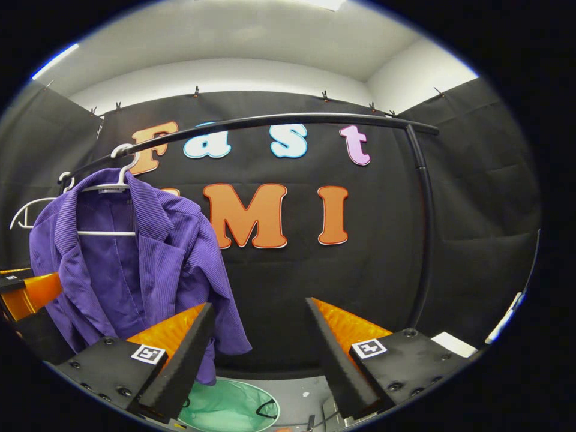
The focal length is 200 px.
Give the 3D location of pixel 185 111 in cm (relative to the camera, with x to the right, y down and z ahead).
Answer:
(-54.5, -68.6, 82.6)

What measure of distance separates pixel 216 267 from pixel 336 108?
124.1cm

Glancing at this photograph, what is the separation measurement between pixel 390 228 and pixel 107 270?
117.0 cm

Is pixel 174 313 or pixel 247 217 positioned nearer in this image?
pixel 174 313

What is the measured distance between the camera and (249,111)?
925 mm

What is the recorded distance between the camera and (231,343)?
399 millimetres

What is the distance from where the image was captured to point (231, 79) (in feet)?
3.18

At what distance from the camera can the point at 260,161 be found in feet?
2.90

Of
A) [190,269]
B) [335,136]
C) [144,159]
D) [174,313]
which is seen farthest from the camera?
[335,136]

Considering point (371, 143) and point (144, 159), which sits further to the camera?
point (371, 143)

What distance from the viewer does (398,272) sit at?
95.1 cm

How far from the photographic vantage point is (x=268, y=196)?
86.6 centimetres

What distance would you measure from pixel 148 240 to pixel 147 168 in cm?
73.6

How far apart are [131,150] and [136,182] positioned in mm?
80

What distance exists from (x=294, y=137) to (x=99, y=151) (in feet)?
3.89

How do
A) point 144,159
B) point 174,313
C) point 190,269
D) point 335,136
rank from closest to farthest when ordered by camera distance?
1. point 174,313
2. point 190,269
3. point 144,159
4. point 335,136

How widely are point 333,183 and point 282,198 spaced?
272mm

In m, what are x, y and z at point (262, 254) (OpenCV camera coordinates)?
(-0.112, 0.199, 0.843)

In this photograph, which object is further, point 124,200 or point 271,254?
point 271,254

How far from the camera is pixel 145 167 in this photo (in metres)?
0.75

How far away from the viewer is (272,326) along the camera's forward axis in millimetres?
829

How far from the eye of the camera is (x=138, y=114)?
0.74m

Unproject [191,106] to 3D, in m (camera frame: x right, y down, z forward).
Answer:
(-0.519, -0.734, 0.839)
